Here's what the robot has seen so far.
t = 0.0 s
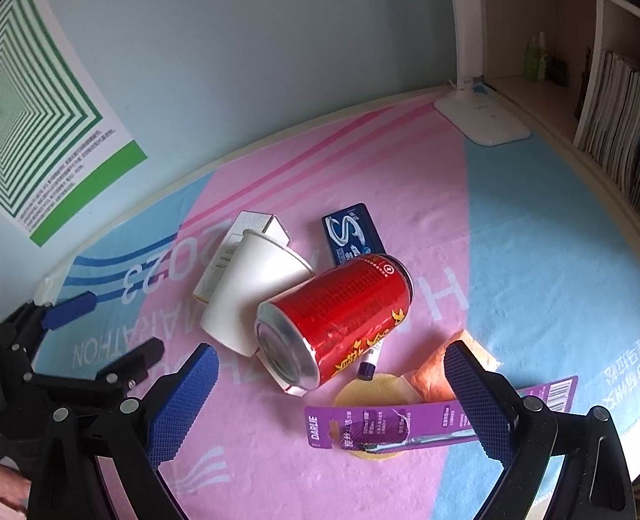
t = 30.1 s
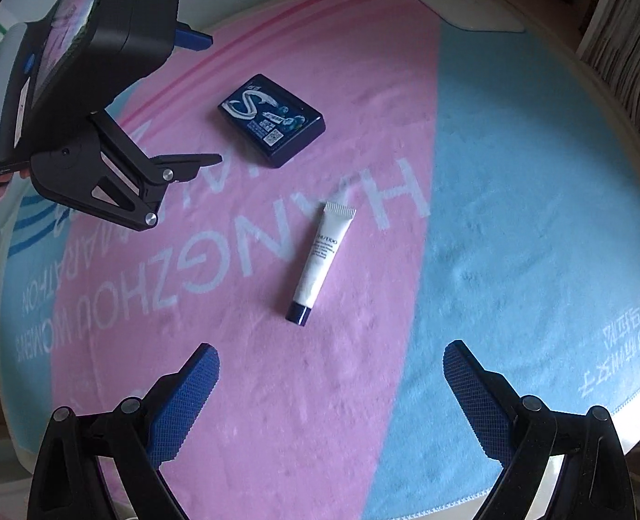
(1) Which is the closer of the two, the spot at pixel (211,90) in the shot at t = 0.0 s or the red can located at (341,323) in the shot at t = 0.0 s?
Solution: The red can located at (341,323) in the shot at t = 0.0 s.
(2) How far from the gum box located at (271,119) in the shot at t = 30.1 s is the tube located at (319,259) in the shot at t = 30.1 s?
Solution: 10.9 cm.
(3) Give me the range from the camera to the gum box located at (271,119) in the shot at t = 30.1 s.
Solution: 18.5 cm.
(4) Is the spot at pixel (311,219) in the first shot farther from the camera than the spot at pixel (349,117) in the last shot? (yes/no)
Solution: Yes.
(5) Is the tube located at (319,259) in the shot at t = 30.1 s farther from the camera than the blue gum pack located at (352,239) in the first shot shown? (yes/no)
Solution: No.
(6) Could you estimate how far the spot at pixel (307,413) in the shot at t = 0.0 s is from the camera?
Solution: 18.4 cm.
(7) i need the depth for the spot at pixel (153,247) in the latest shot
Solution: 21.0 cm.
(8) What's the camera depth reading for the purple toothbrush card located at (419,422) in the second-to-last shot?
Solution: 16.6 cm.
